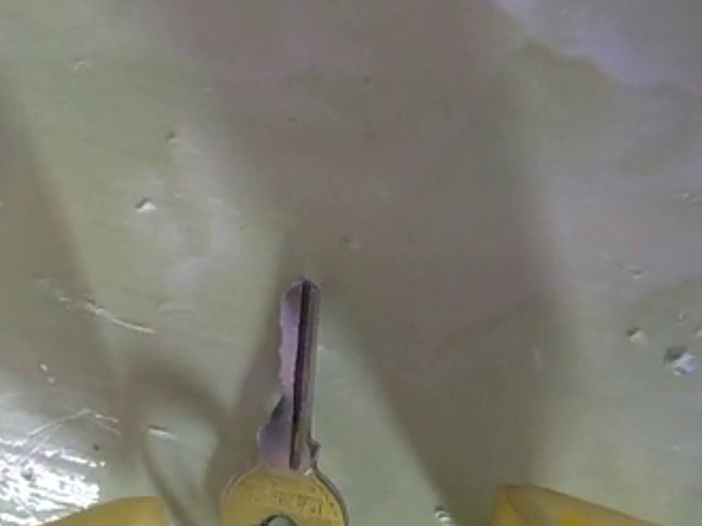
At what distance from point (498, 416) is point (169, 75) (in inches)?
2.21

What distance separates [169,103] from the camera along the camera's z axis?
0.324 feet

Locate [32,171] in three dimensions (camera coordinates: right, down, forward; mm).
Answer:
(-39, -11, 100)

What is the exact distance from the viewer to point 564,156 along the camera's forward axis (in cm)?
9.5

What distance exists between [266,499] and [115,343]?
0.085 ft

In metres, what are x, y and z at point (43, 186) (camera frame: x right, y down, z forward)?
(-0.038, -0.009, 0.100)

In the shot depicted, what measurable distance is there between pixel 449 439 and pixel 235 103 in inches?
1.85

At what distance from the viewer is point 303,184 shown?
0.321 ft

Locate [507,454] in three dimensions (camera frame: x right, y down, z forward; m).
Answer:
(0.018, 0.022, 0.098)

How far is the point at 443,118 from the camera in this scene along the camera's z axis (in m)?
0.096

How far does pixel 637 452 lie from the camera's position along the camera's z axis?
96mm

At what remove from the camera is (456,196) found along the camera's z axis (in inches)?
3.80

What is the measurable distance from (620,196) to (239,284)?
0.148ft

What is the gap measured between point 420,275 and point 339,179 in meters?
0.015

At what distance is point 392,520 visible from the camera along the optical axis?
0.099 meters

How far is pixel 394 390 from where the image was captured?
0.098m

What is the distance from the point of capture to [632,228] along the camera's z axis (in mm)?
95
